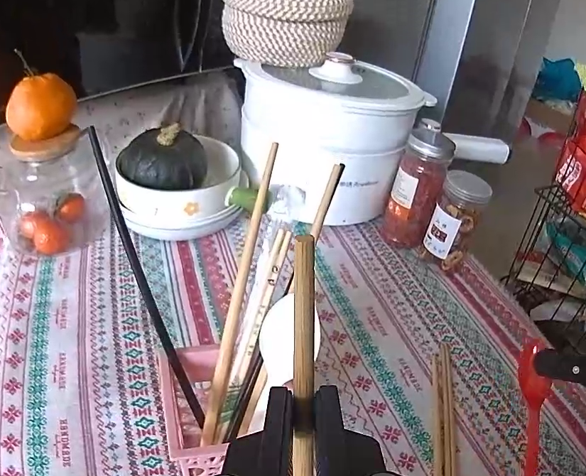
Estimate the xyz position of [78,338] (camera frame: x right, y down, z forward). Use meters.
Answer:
(-0.201, 0.089, 0.365)

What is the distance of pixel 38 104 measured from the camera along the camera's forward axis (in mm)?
383

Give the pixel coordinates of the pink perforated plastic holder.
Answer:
(192, 435)

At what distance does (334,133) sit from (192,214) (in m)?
0.18

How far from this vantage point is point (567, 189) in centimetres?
53.5

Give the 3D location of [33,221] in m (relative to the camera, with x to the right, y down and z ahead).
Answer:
(-0.299, -0.027, 0.439)

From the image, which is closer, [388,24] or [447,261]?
[447,261]

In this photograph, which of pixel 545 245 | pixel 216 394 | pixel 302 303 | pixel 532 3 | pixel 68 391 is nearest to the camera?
pixel 302 303

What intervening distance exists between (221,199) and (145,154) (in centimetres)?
10.1

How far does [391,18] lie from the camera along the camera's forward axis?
69.2 cm

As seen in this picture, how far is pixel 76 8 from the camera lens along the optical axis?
46.3 centimetres

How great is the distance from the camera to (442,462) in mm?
309

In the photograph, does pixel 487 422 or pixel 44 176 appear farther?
pixel 44 176

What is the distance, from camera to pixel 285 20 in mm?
477

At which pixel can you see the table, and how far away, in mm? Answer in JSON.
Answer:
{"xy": [91, 321], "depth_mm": 385}

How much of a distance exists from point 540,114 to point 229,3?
252.3 cm

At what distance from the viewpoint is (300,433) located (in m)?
0.12

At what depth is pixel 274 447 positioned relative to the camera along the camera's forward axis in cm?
8.6

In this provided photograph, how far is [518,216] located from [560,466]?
1.48 metres
